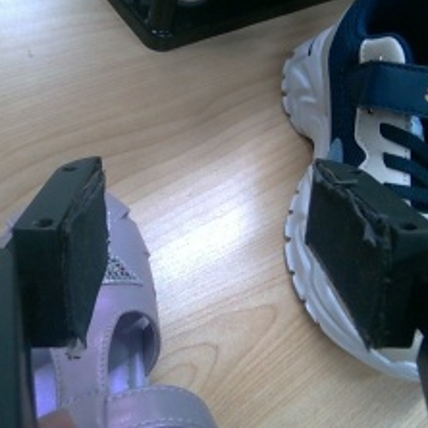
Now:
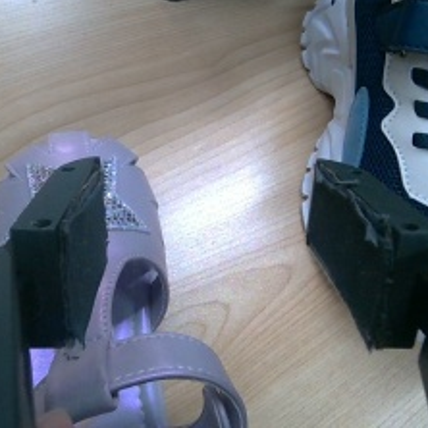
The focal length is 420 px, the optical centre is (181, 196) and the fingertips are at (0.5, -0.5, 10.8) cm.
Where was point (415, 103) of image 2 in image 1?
[384, 155]
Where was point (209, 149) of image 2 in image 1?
[196, 195]
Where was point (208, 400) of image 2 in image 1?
out of view
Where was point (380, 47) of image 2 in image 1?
[352, 102]
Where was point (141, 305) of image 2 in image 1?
[135, 351]
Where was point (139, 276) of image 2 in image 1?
[133, 322]
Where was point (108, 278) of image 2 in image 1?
[104, 331]
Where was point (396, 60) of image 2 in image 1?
[365, 115]
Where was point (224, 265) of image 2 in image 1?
[213, 306]
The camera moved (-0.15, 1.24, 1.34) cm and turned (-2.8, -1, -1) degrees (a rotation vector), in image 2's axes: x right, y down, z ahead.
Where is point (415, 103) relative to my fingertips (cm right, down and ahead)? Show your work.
In image 1: (384, 155)
Lens distortion: small
Without the rotation = (384, 155) rotated by (2.8, 1, 1) degrees = (395, 137)
Shift in y = 137 - 103 = 34 px
Pixels from centre = 137 - 196 = -59 px
Depth = (focal length * move down - pixels from centre * move ahead) / shift = (420 * 1.24 - (-59) * 1.34) / 34 = (520.8 - (-79.06)) / 34 = 599.86 / 34 = 17.6 cm
Right of the camera = (x - centre x) * depth / focal length = (415 - 181) * 17.6 / 420 = 9.8 cm
Down from the camera = (y - centre y) * depth / focal length = (103 - 196) * 17.6 / 420 = -3.9 cm
Offset = (right, down, depth) - fingertips = (9.8, -3.9, 17.6) - (0.5, -0.5, 10.8) = (9.3, -3.4, 6.8) cm
Between the fingers? no
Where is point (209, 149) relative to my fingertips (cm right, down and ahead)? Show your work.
In image 1: (196, 195)
Lens distortion: small
Without the rotation = (196, 195) rotated by (2.8, 1, 1) degrees = (204, 175)
Shift in y = 175 - 149 = 26 px
Pixels from centre = 175 - 196 = -21 px
Depth = (focal length * move down - pixels from centre * move ahead) / shift = (420 * 1.24 - (-21) * 1.34) / 26 = (520.8 - (-28.14)) / 26 = 548.94 / 26 = 21.1 cm
Right of the camera = (x - centre x) * depth / focal length = (209 - 181) * 21.1 / 420 = 1.4 cm
Down from the camera = (y - centre y) * depth / focal length = (149 - 196) * 21.1 / 420 = -2.4 cm
Offset = (right, down, depth) - fingertips = (1.4, -2.4, 21.1) - (0.5, -0.5, 10.8) = (0.9, -1.9, 10.3) cm
Between the fingers? no
